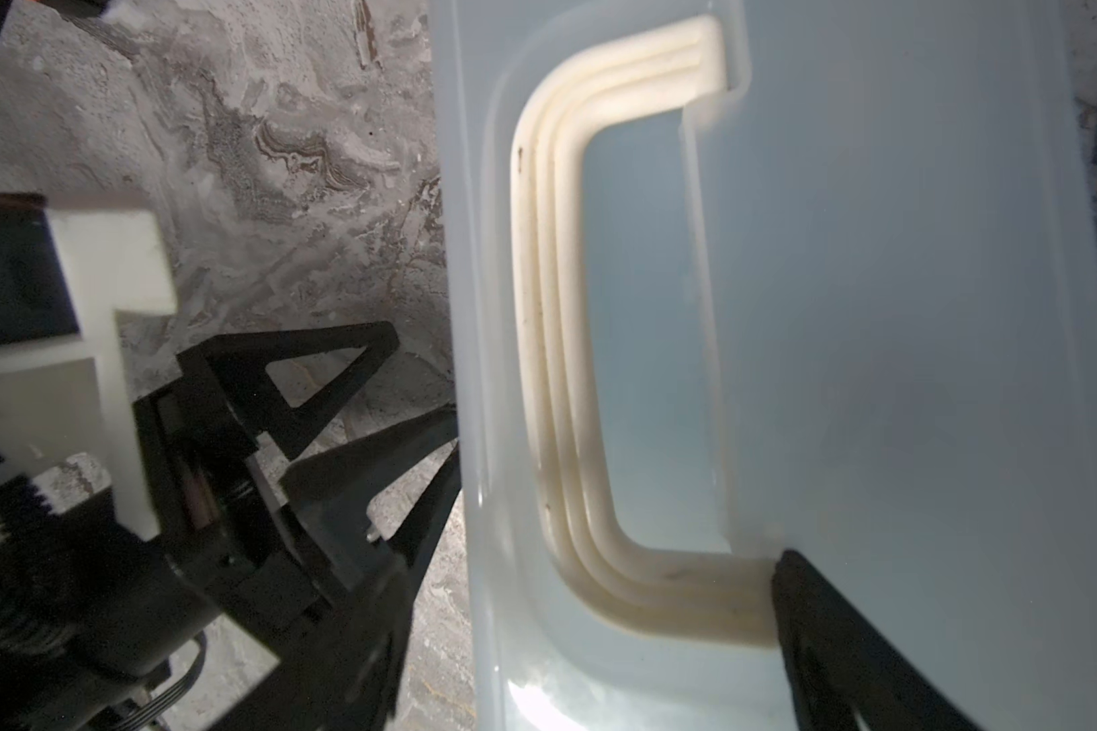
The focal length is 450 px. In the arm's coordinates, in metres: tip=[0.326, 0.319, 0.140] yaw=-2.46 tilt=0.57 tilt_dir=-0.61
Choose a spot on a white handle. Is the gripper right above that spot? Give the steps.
White handle: pixel (560, 349)
Spot straight below the gripper: (643, 461)
Gap right in the picture: about -0.010 m
Gap up in the picture: about 0.047 m
Picture right, in the arm's axes = (cos(yaw), sin(yaw)) = (cos(-2.46), sin(-2.46)) = (-0.777, -0.630)
Picture up, in the arm's axes = (-sin(yaw), cos(yaw)) = (0.630, -0.777)
Move = gap right * picture right + gap up * picture up = -0.010 * (-0.777, -0.630) + 0.047 * (0.630, -0.777) = (0.037, -0.030) m
Goal = tip + move = (0.326, 0.319) + (0.037, -0.030) = (0.363, 0.289) m
Length of the move = sqrt(0.037^2 + (-0.030)^2) = 0.048 m
Lined up (within 0.02 m)? 0.048 >= 0.02, so no
